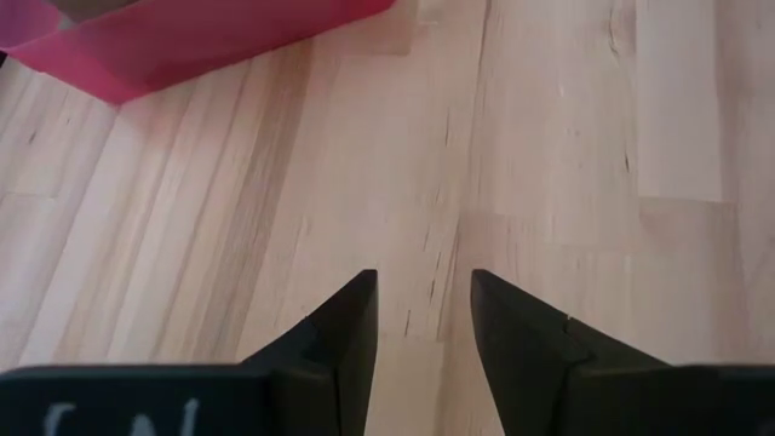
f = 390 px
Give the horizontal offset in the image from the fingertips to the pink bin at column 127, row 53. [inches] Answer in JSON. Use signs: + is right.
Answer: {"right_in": -7.2}
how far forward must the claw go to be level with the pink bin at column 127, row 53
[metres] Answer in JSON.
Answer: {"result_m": 0.178}
